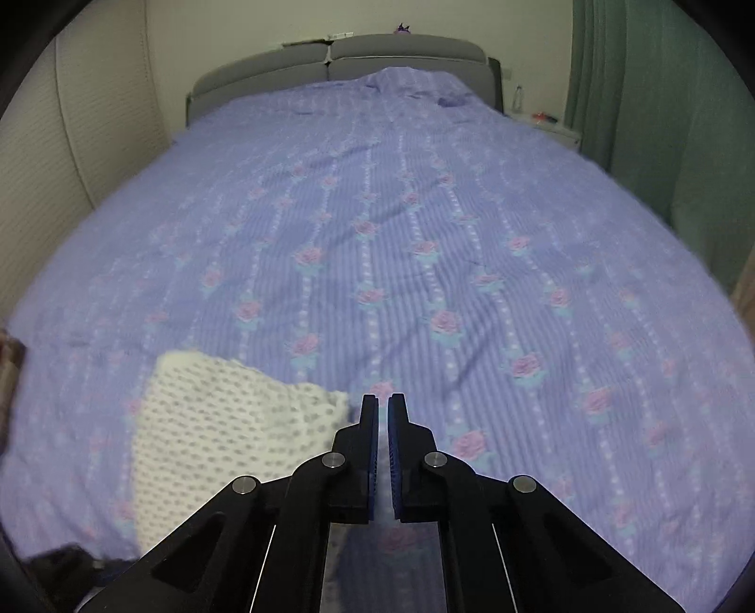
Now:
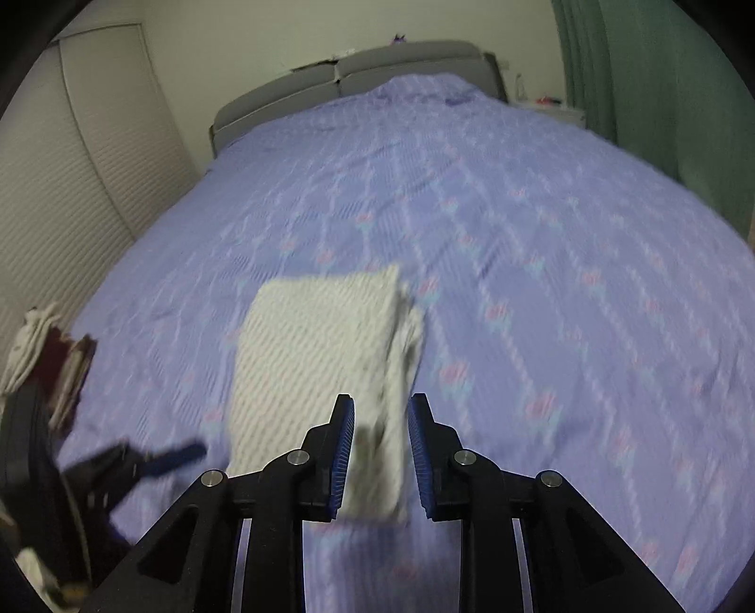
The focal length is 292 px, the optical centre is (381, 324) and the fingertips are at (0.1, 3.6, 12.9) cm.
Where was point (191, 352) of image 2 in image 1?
[97, 409]
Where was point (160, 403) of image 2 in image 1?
[75, 464]
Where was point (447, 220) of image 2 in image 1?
[423, 278]
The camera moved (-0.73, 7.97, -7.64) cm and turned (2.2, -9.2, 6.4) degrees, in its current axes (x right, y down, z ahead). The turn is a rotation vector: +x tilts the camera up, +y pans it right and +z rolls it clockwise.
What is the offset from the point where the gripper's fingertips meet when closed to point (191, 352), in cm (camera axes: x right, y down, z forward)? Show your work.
Match in image 1: (97, 409)
Lens distortion: too large to triangulate
Depth by eye ≈ 26.2 cm
Right of the camera ≈ -20.2 cm
Down from the camera ≈ 3.0 cm
From the fingertips = (right, down, depth) - fingertips = (-20.2, 3.0, 26.2) - (0.1, 3.6, 12.9) = (-20.3, -0.6, 13.3) cm
If I closed now, would that point be between the fingertips? no
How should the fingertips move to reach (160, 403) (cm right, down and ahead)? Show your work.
Match in image 1: (75, 464)
Lens distortion: too large to triangulate
Depth by eye ≈ 22.8 cm
Right of the camera ≈ -22.7 cm
Down from the camera ≈ 8.1 cm
From the fingertips = (right, down, depth) - fingertips = (-22.7, 8.1, 22.8) - (0.1, 3.6, 12.9) = (-22.8, 4.5, 9.9) cm
If I closed now, would that point be between the fingertips? no
